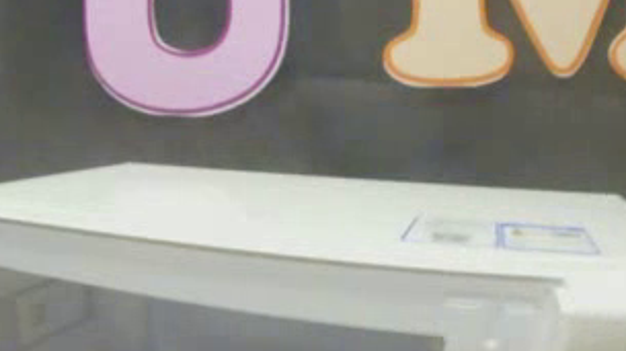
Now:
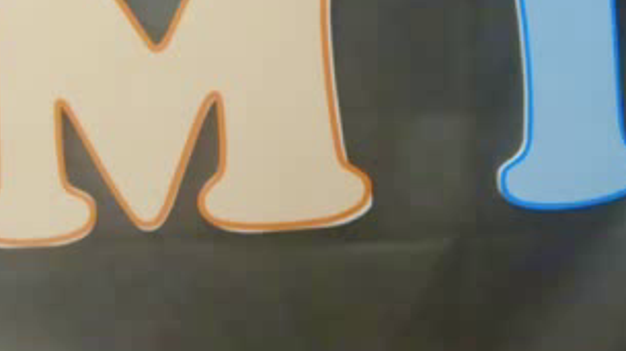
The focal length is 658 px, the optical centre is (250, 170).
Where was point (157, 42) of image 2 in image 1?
out of view
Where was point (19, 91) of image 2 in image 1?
out of view
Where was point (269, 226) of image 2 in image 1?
out of view
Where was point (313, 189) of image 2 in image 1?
out of view
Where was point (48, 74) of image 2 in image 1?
out of view
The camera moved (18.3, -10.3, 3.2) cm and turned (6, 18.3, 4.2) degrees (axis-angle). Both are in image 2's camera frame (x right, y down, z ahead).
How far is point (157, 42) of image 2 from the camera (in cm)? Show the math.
Same point in image 1: out of view, so can't triangulate
Estimated depth: about 57.0 cm
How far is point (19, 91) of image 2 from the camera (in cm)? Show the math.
Same point in image 1: out of view, so can't triangulate
Estimated depth: about 57.6 cm
